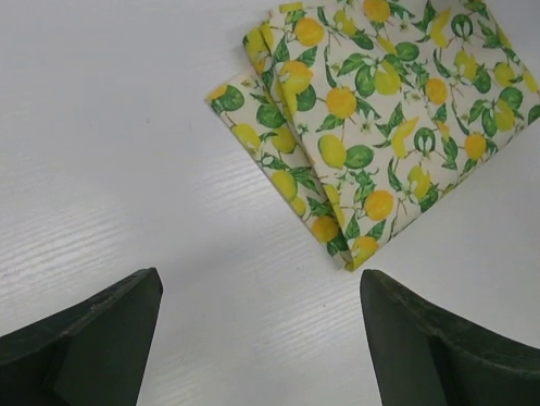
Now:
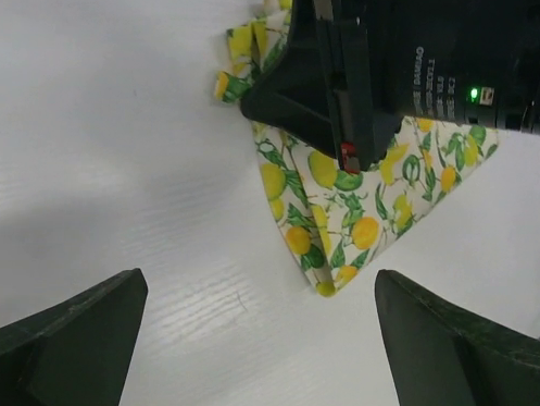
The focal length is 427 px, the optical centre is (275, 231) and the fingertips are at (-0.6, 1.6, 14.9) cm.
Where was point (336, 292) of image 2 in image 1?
[357, 264]
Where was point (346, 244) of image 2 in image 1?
[359, 217]
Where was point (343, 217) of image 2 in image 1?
[355, 192]
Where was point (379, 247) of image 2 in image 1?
[398, 218]
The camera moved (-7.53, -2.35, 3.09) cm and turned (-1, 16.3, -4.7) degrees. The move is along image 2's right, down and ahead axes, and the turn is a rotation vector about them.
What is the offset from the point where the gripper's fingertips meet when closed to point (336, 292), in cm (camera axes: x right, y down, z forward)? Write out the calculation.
In image 1: (357, 264)
Lens distortion: small
Corrected for the turn = (357, 264) rotated by (1, -16.3, 4.7) degrees = (232, 258)
Disparity in x = 232 − 336 = -104 px
Pixels from centre = 232 − 275 = -43 px
Depth = (focal length × move right − pixels from centre × move ahead) / disparity = (427 × (-7.53) − (-43) × 3.09) / (-104) = (-3215.31 − (-132.87)) / (-104) = -3082.44 / (-104) = 29.6 cm
Right of the camera = (x − centre x) × depth / focal length = (336 − 275) × 29.6 / 427 = 4.2 cm
Down from the camera = (y − centre y) × depth / focal length = (292 − 231) × 29.6 / 427 = 4.2 cm
Offset = (right, down, depth) − fingertips = (4.2, 4.2, 29.6) − (-0.6, 1.6, 14.9) = (4.8, 2.6, 14.7) cm
Is that point where the fingertips would close? no
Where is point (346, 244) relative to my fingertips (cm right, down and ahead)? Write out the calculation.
In image 1: (359, 217)
Lens distortion: small
Corrected for the turn = (359, 217) rotated by (1, -16.3, 4.7) degrees = (238, 212)
Disparity in x = 238 − 346 = -108 px
Pixels from centre = 238 − 275 = -37 px
Depth = (focal length × move right − pixels from centre × move ahead) / disparity = (427 × (-7.53) − (-37) × 3.09) / (-108) = (-3215.31 − (-114.33)) / (-108) = -3100.98 / (-108) = 28.7 cm
Right of the camera = (x − centre x) × depth / focal length = (346 − 275) × 28.7 / 427 = 4.8 cm
Down from the camera = (y − centre y) × depth / focal length = (244 − 231) × 28.7 / 427 = 0.9 cm
Offset = (right, down, depth) − fingertips = (4.8, 0.9, 28.7) − (-0.6, 1.6, 14.9) = (5.4, -0.7, 13.8) cm
Is that point where the fingertips would close? no
